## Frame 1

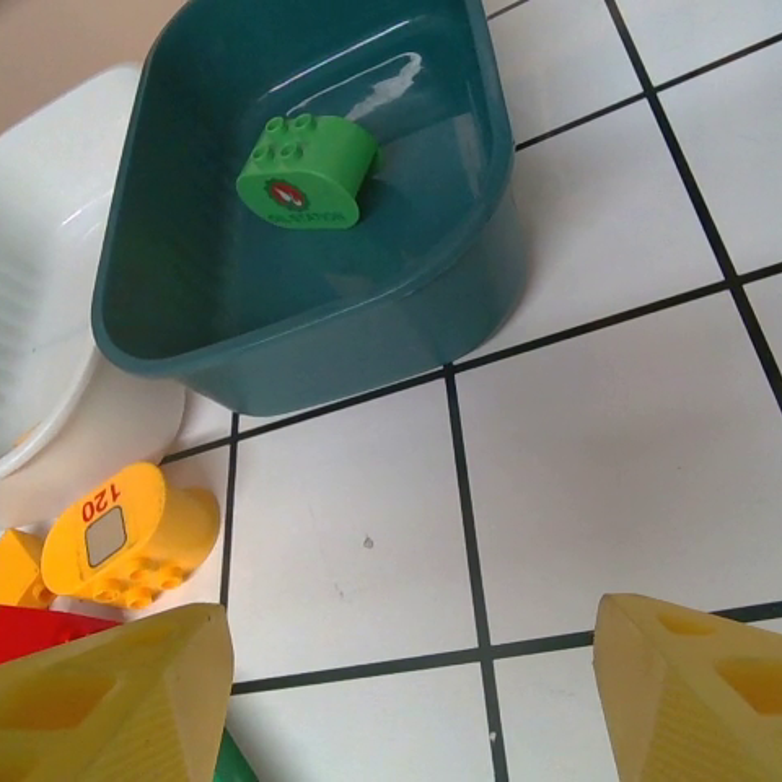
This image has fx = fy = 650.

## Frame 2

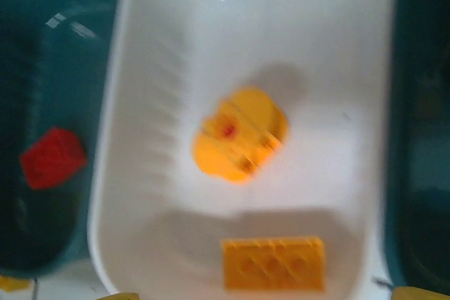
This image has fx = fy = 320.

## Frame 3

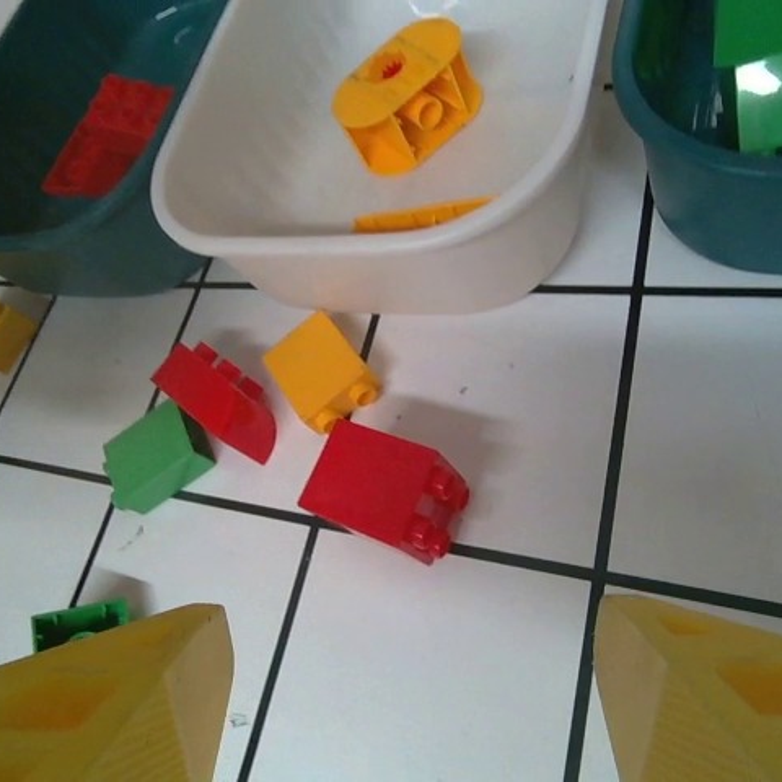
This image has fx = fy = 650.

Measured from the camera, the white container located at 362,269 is 8.3 inches away.
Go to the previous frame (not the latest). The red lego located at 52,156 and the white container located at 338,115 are 9.1 inches apart.
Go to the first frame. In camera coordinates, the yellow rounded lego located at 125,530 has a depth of 9.3 inches.
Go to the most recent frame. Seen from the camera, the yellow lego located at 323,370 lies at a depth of 9.6 inches.
